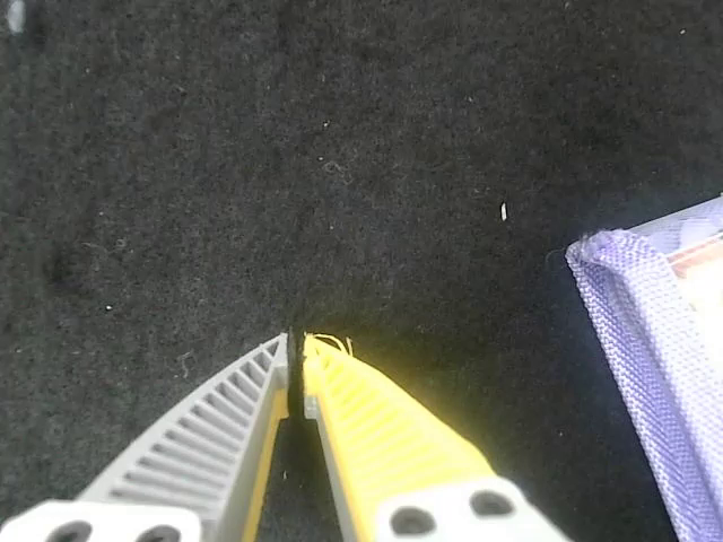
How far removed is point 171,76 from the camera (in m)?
0.158

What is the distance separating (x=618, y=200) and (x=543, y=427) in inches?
2.84

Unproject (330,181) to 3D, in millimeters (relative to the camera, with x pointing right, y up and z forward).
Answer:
(-6, 25, 157)

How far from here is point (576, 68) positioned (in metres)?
0.159

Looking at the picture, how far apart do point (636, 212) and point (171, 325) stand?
5.70 inches

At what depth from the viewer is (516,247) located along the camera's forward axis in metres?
0.156

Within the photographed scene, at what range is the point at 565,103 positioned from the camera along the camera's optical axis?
158 millimetres

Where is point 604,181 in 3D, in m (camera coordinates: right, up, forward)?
(0.078, 0.025, 0.157)

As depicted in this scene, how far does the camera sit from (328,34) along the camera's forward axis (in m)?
0.159

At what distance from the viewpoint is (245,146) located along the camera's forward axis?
15.7 cm

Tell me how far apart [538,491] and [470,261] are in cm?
7.1

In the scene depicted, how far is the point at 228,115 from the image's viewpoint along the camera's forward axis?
157 mm

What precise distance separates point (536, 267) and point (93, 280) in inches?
5.25

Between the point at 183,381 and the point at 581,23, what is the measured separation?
16.4cm

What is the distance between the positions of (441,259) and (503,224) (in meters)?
0.022

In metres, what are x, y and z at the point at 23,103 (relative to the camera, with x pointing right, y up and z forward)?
(-0.100, 0.049, 0.157)

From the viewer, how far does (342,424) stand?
101 millimetres

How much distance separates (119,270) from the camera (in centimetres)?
15.5
